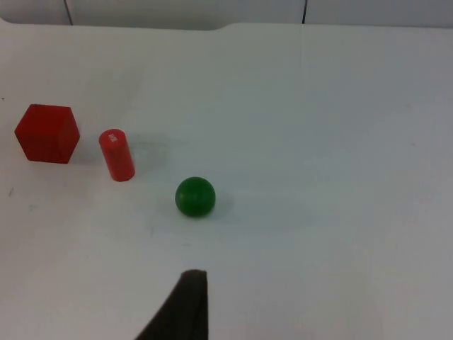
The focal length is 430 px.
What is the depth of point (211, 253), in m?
0.44
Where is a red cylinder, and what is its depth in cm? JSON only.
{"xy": [112, 139], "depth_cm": 46.4}
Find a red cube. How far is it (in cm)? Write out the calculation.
Pixel: (46, 131)
Edges: (15, 130), (78, 136)
Size in pixels = sqrt((78 - 15)**2 + (136 - 130)**2) = 63 px
Real size ~ 7.3 cm
Distance from the camera = focal length * real size / size in pixels = 430 * 7.3 / 63 = 49.8 cm
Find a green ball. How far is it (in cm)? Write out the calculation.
Pixel: (195, 194)
Edges: (175, 196), (215, 196)
Size in pixels = 215 - 175 = 40 px
Real size ~ 4.3 cm
Distance from the camera = focal length * real size / size in pixels = 430 * 4.3 / 40 = 46.2 cm
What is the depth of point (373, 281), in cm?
42.2
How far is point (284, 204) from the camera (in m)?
0.48
